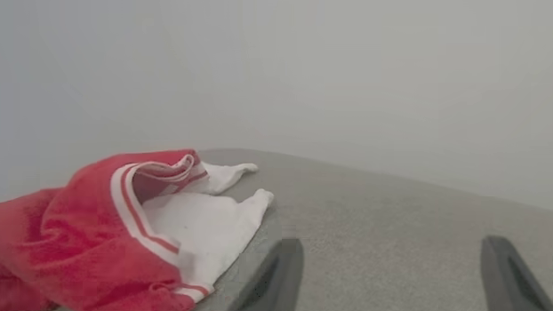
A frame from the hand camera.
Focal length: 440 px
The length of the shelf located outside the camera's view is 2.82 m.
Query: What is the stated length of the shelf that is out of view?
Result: 2.82 m
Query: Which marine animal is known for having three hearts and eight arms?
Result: The octopus is known for having three hearts and eight arms.
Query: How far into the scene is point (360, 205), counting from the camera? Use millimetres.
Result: Roughly 369 millimeters.
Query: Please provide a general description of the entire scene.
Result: A red and white piece of fabric with striped trim lies in a heap on the left side of a plain grey surface. Behind the surface is a pale, featureless background, and two dark gripper fingers are visible at the lower edge. The remainder of the surface appears to be empty.
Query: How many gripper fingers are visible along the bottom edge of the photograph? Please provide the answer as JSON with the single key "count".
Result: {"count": 2}
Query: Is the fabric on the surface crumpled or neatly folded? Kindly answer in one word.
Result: Crumpled
